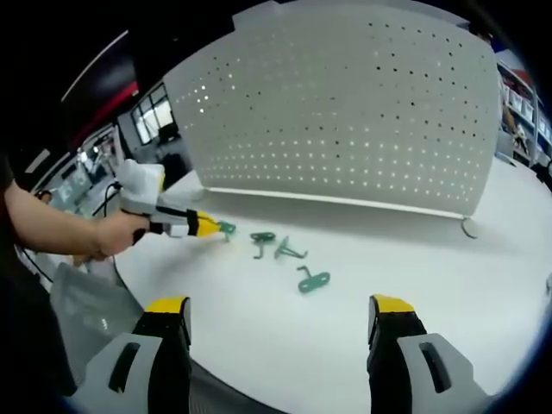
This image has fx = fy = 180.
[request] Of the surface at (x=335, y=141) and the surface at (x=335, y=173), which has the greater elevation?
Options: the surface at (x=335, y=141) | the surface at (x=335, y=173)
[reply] the surface at (x=335, y=141)
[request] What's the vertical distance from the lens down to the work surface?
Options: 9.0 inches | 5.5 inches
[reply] 9.0 inches
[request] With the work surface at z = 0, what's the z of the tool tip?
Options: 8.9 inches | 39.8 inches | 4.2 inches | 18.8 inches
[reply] 4.2 inches
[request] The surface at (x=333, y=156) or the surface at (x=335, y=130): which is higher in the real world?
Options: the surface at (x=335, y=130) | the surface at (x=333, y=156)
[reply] the surface at (x=335, y=130)
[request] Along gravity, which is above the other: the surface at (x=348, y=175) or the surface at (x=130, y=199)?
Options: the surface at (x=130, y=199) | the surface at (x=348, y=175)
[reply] the surface at (x=130, y=199)
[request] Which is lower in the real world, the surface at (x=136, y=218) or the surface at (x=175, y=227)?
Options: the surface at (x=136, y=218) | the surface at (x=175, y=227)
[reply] the surface at (x=175, y=227)
